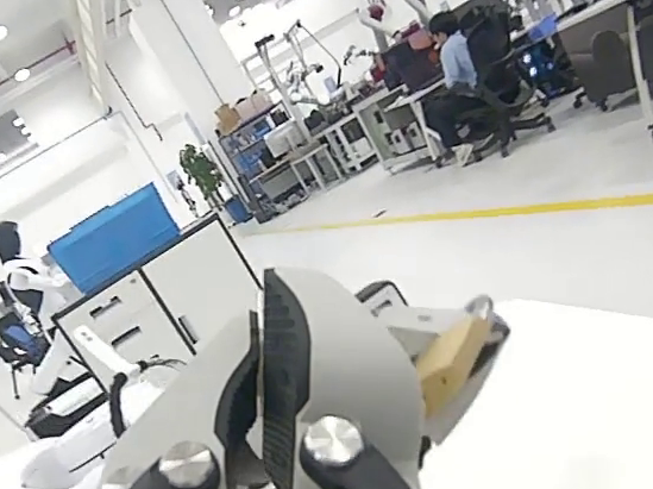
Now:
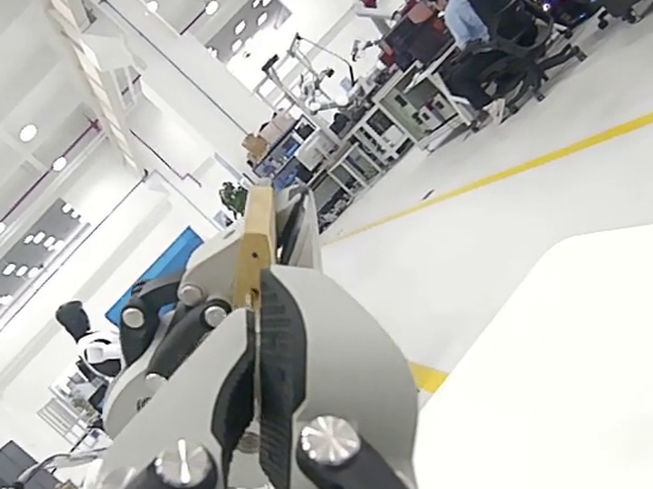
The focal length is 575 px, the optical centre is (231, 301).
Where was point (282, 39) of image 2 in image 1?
[281, 21]
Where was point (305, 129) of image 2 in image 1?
[280, 115]
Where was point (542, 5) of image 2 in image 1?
[530, 69]
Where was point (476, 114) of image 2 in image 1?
[443, 151]
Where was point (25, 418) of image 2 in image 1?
out of view
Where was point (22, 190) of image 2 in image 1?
out of view
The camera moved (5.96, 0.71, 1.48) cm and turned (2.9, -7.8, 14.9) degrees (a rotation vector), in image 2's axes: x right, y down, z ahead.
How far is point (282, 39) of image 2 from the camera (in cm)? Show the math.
In image 1: (281, 21)
Lens distortion: small
Without the rotation = (281, 21) rotated by (-2.9, 7.8, -14.9) degrees = (288, 39)
Shift in x = 288 - 282 = 6 px, too small to triangulate
Depth by eye: about 713.3 cm
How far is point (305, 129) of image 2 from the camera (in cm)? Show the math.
In image 1: (280, 115)
Lens distortion: small
Without the rotation = (280, 115) rotated by (-2.9, 7.8, -14.9) degrees = (312, 127)
Shift in x = 312 - 305 = 7 px, too small to triangulate
Depth by eye: about 652.9 cm
